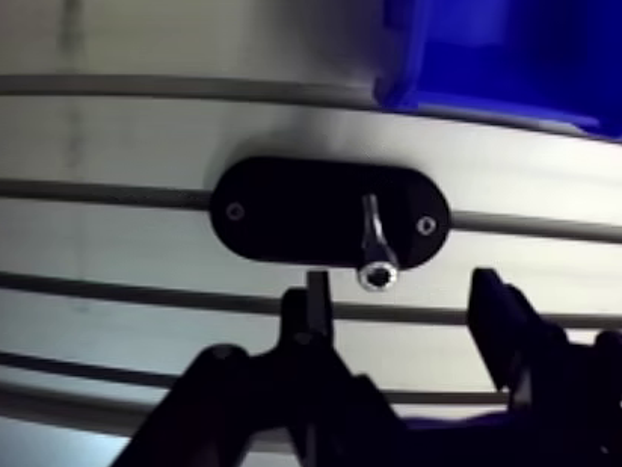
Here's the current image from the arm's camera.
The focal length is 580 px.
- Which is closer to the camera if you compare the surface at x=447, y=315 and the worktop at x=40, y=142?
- The worktop at x=40, y=142 is closer to the camera.
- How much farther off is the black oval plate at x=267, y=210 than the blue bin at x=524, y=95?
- Roughly 3.4 centimeters.
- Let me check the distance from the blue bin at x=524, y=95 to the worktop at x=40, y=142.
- About 21.0 centimeters, straight-line.
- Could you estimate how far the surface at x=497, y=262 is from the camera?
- The depth is 26.8 centimeters.
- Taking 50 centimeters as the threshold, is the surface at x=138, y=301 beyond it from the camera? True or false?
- false
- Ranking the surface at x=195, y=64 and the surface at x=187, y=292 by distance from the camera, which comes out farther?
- The surface at x=187, y=292, by depth.
